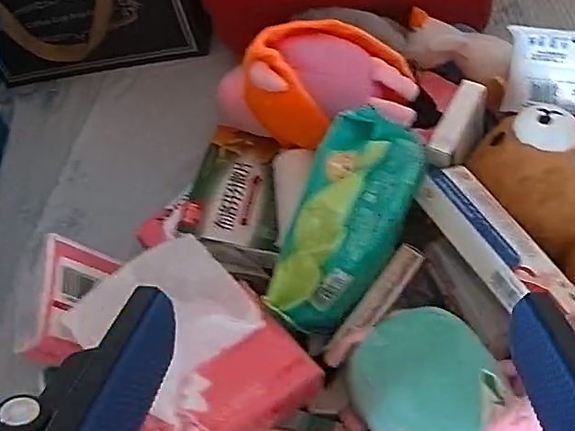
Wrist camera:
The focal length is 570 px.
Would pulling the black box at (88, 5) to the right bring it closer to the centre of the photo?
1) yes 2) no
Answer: 1
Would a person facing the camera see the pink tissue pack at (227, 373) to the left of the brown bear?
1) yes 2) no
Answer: 2
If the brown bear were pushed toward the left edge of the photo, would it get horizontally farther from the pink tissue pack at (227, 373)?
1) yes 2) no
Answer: 2
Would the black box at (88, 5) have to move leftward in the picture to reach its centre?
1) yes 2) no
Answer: 2
